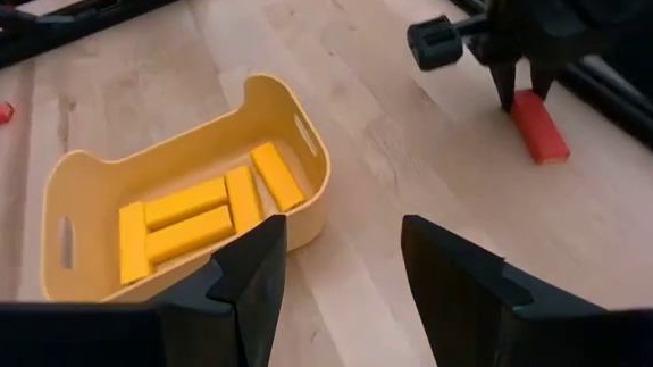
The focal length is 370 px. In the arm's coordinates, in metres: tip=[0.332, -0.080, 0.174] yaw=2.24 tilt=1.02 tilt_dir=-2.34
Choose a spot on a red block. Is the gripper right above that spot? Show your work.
Red block: pixel (550, 151)
Going straight down, the gripper lands at: (381, 346)
Gap right in the image ≈ 0.151 m
Gap up in the image ≈ 0.136 m
Image right, in the arm's axes = (cos(yaw), sin(yaw)) = (cos(2.24), sin(2.24)) = (-0.620, 0.784)
Image up, in the arm's axes = (-sin(yaw), cos(yaw)) = (-0.784, -0.620)
Move = gap right · image right + gap up · image up = 0.151 · (-0.620, 0.784) + 0.136 · (-0.784, -0.620) = (-0.200, 0.034) m
Target = tip + move = (0.332, -0.080) + (-0.200, 0.034) = (0.132, -0.046) m
Distance to move = √((-0.200)² + 0.034²) = 0.203 m
Lined up (within 0.02 m)? 0.203 ≥ 0.02, so no
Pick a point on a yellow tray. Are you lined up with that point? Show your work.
Yellow tray: pixel (92, 185)
Going straight down, the gripper lands at: (381, 346)
Gap right in the image ≈ -0.225 m
Gap up in the image ≈ 0.119 m
Image right, in the arm's axes = (cos(yaw), sin(yaw)) = (cos(2.24), sin(2.24)) = (-0.620, 0.784)
Image up, in the arm's axes = (-sin(yaw), cos(yaw)) = (-0.784, -0.620)
Move = gap right · image right + gap up · image up = -0.225 · (-0.620, 0.784) + 0.119 · (-0.784, -0.620) = (0.046, -0.250) m
Target = tip + move = (0.332, -0.080) + (0.046, -0.250) = (0.378, -0.330) m
Distance to move = √(0.046² + (-0.250)²) = 0.254 m
Lined up (within 0.02 m)? 0.254 ≥ 0.02, so no
